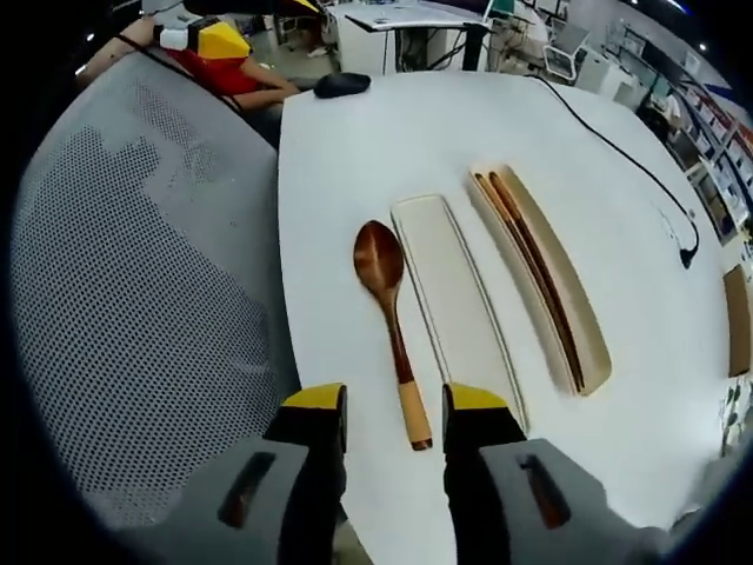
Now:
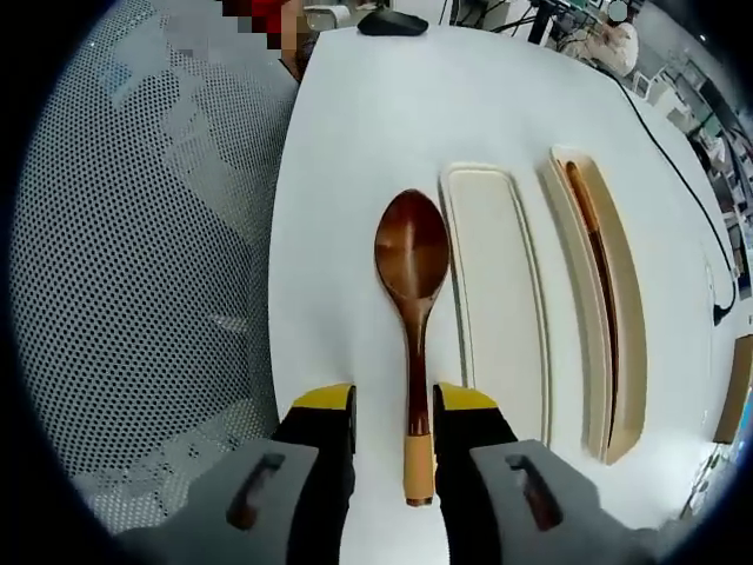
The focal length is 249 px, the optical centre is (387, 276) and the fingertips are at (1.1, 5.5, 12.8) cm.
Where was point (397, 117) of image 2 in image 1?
[355, 168]
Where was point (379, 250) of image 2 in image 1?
[357, 263]
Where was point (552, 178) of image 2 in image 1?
[474, 189]
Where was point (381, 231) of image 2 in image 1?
[356, 251]
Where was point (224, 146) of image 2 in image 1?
[218, 206]
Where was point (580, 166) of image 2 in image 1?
[500, 173]
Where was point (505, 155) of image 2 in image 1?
[439, 180]
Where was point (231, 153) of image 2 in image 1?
[225, 212]
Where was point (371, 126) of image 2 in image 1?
[338, 179]
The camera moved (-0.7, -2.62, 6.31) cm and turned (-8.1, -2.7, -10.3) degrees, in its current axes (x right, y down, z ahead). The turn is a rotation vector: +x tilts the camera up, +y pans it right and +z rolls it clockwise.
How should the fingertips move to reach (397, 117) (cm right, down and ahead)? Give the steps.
Match in image 1: (355, 168)
Lens distortion: too large to triangulate
Depth by eye ≈ 17.1 cm
Right of the camera ≈ 0.7 cm
Down from the camera ≈ -12.9 cm
From the fingertips = (right, down, depth) - fingertips = (0.7, -12.9, 17.1) - (1.1, 5.5, 12.8) = (-0.4, -18.4, 4.3) cm
Would the fingertips close on that exact spot? no
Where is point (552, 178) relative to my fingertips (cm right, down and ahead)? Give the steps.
Match in image 1: (474, 189)
Lens distortion: too large to triangulate
Depth by eye ≈ 14.5 cm
Right of the camera ≈ 12.2 cm
Down from the camera ≈ -7.3 cm
From the fingertips = (right, down, depth) - fingertips = (12.2, -7.3, 14.5) - (1.1, 5.5, 12.8) = (11.1, -12.8, 1.7) cm
Would the fingertips close on that exact spot? no
